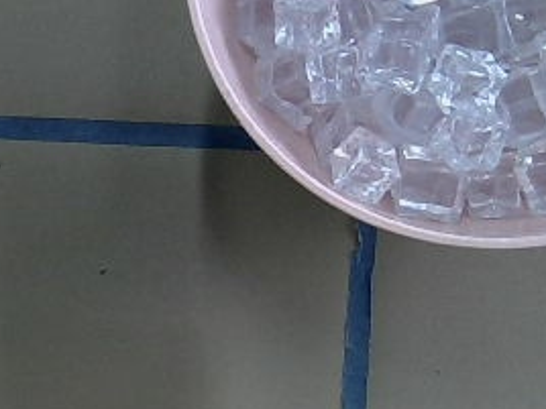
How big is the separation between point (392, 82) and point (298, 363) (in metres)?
0.126

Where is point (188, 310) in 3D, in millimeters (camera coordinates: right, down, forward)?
(-36, 46, 401)

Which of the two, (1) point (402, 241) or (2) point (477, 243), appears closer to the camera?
(2) point (477, 243)

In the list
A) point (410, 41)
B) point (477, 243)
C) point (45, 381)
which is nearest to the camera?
point (477, 243)

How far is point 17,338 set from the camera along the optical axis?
0.401 m

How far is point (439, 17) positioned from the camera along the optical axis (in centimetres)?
34.5

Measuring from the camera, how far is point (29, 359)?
0.400 meters

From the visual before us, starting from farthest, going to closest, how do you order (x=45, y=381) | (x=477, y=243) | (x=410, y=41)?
1. (x=45, y=381)
2. (x=410, y=41)
3. (x=477, y=243)

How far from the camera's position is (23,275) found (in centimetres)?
40.4

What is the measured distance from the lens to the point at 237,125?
0.411m

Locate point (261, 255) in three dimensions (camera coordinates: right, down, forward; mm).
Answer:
(-5, 22, 404)

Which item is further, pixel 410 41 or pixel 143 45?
pixel 143 45

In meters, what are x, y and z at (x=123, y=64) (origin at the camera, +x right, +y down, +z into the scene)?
(-0.065, -0.061, 0.413)

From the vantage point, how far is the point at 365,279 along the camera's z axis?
402mm

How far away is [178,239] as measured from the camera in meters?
0.405

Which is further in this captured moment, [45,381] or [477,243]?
[45,381]

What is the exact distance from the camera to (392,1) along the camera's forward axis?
34.7cm

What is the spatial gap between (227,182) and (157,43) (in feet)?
0.223

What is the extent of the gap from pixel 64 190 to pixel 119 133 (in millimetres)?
35

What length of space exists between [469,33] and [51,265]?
0.195 metres

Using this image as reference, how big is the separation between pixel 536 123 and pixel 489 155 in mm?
20

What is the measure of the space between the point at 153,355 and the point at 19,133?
11.4cm

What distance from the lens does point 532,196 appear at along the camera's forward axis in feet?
1.149
